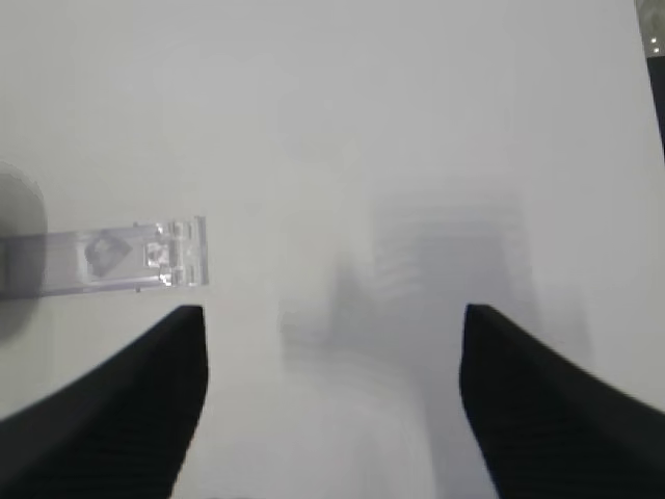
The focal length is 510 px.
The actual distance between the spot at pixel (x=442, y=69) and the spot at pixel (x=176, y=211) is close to 6.7 inches.
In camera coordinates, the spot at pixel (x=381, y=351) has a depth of 10.8 inches.
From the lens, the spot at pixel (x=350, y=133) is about 11.2 inches away.
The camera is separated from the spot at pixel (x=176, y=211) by 10.9 inches.
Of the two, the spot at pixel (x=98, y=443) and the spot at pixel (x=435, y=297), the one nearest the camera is the spot at pixel (x=98, y=443).
